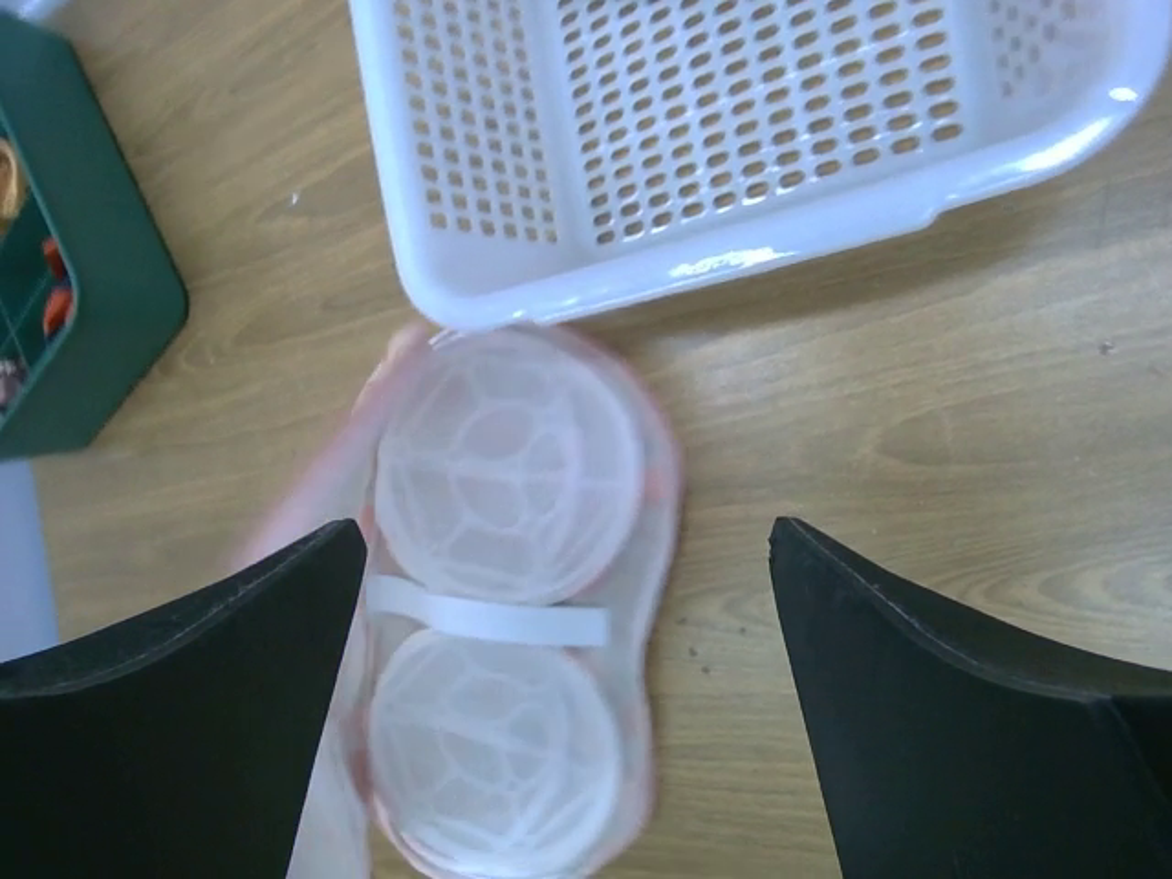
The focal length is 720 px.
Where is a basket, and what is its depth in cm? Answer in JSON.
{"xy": [588, 156], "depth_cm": 36.9}
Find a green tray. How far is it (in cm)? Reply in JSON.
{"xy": [83, 202], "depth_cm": 49.3}
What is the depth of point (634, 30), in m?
0.356
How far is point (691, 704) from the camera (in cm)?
37.0
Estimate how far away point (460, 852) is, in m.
0.414
